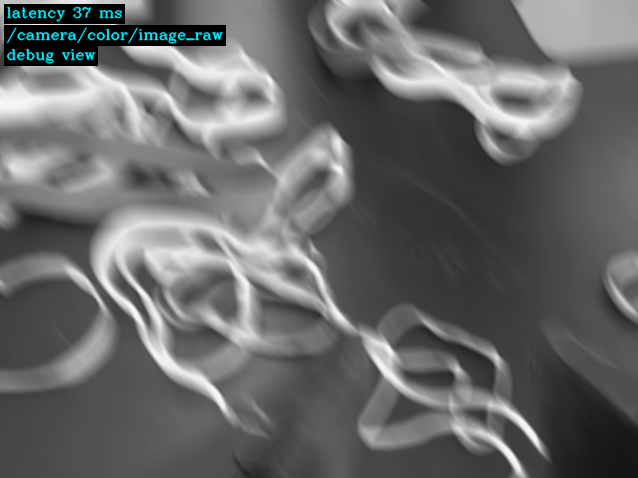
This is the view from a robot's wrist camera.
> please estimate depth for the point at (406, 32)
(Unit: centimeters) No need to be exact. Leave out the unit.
37
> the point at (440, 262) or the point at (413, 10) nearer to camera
point at (440, 262)
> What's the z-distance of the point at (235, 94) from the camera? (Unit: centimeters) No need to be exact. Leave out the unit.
31
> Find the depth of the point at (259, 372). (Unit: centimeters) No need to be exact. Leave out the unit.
25
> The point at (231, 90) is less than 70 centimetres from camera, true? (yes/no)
Yes
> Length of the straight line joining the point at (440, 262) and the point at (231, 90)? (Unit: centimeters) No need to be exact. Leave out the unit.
14
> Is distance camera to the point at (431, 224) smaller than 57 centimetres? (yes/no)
Yes
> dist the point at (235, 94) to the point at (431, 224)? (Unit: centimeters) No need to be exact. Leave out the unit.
12
